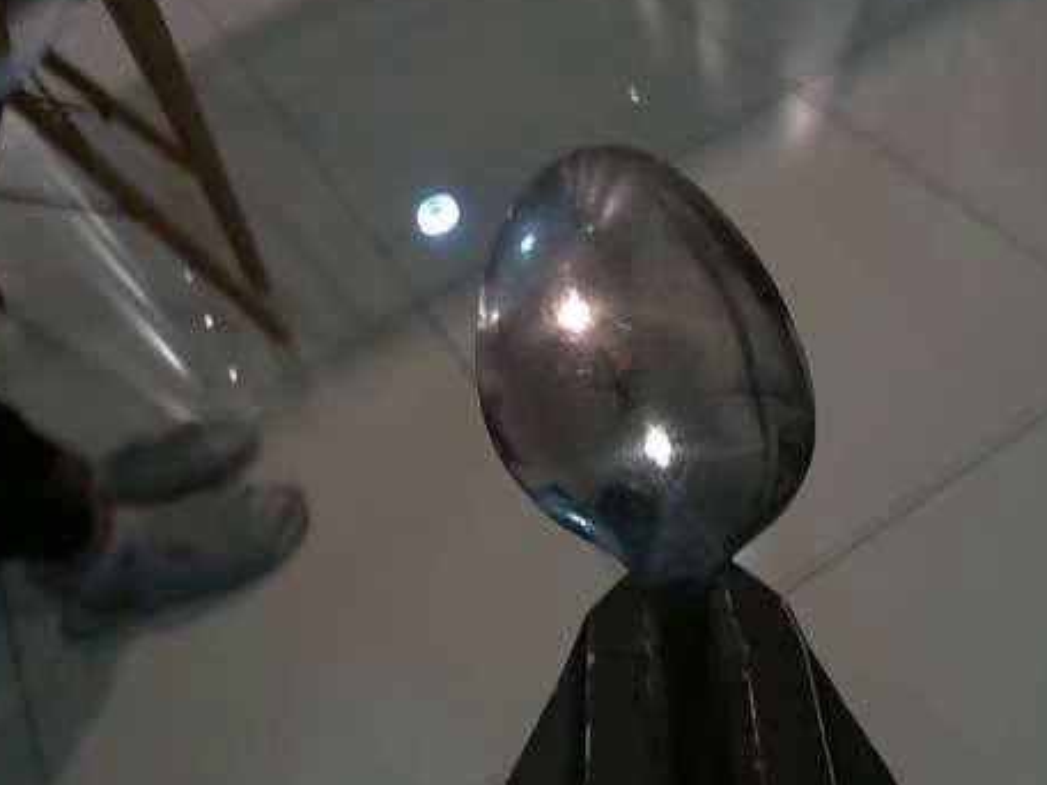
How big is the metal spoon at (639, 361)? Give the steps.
True span ~ 4.0 cm
Endpoints: (511, 471), (759, 260)
Span in pixels = sqrt((759 - 511)**2 + (471 - 260)**2) = 326 px
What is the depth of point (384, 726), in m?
0.85
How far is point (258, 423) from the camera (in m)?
1.08
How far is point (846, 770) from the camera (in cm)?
7.4
